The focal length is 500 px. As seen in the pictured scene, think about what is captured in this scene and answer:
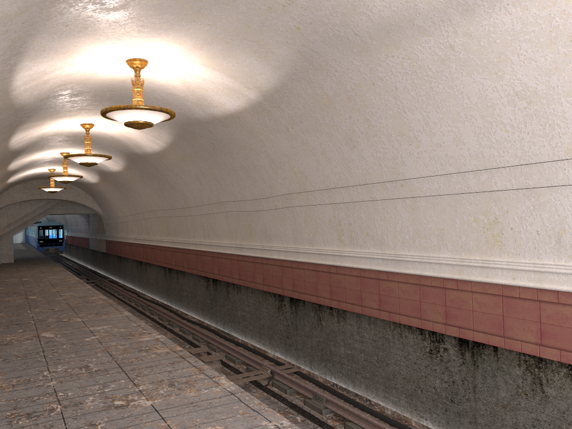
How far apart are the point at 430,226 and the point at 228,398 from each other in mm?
3079

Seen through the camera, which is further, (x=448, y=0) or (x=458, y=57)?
(x=458, y=57)

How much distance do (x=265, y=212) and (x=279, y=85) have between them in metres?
3.47

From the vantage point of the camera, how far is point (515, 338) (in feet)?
16.7

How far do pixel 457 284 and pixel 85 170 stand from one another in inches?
650

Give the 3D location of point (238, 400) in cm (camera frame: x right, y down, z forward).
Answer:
(-46, 179, 478)

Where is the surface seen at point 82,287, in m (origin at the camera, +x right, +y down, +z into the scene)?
(-5.74, 2.05, 13.96)

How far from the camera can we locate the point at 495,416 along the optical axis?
5.45 m

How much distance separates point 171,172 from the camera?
13047mm

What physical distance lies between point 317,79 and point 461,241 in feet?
8.54

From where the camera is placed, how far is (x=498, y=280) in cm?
522

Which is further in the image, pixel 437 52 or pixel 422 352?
pixel 422 352

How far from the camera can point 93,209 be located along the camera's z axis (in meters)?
25.1

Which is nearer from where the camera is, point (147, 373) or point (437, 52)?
point (437, 52)

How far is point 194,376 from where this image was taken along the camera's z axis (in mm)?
5557

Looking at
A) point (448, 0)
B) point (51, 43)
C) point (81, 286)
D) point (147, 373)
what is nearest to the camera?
point (448, 0)

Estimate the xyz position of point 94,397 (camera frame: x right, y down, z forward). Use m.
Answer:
(-1.93, 1.85, 4.98)

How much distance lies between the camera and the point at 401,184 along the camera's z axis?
6.27 meters

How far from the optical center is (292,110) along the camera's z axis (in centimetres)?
708

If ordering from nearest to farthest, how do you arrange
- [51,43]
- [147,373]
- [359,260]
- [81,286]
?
[51,43] → [147,373] → [359,260] → [81,286]

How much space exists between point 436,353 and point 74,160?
8.61m

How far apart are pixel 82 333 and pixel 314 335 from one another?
12.6 ft

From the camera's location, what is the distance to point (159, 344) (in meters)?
7.06
